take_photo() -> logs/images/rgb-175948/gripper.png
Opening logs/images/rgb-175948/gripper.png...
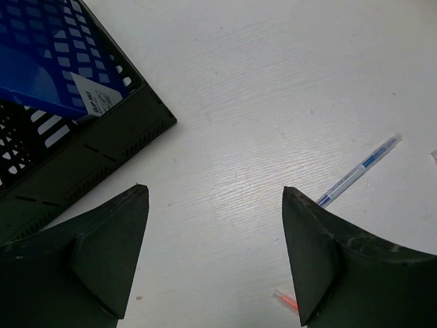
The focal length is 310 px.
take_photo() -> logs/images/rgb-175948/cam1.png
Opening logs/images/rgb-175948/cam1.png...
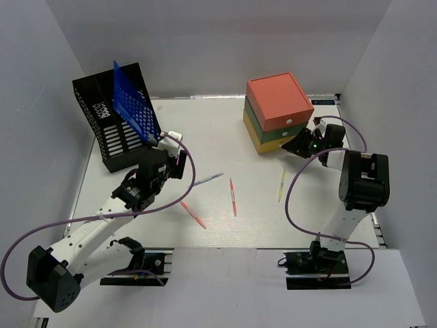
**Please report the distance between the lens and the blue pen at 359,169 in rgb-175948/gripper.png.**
approx. 0.320 m

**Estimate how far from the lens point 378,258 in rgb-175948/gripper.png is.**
approx. 0.063 m

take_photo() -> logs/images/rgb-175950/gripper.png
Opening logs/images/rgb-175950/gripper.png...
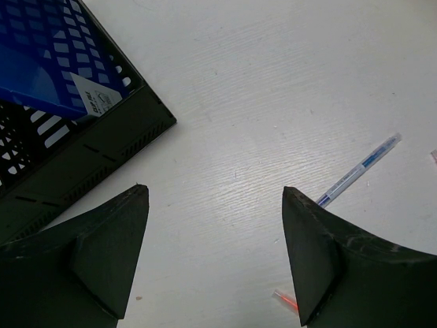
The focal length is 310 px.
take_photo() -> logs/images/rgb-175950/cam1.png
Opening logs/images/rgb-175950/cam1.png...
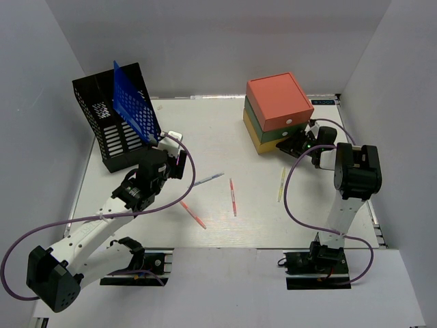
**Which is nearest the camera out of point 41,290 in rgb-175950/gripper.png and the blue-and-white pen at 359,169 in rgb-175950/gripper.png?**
point 41,290 in rgb-175950/gripper.png

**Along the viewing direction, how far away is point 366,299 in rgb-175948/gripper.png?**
approx. 0.060 m

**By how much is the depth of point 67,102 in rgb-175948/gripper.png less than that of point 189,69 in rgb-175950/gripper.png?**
0.122 m

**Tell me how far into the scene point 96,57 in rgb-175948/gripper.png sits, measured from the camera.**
approx. 0.397 m

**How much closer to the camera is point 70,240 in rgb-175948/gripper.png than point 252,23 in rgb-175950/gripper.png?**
0.311 m

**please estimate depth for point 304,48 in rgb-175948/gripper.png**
approx. 0.369 m

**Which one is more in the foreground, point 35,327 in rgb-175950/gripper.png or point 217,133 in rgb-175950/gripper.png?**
point 35,327 in rgb-175950/gripper.png

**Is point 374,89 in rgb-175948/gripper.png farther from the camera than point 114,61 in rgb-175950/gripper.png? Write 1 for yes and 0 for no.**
0

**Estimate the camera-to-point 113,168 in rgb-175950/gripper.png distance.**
approx. 0.367 m

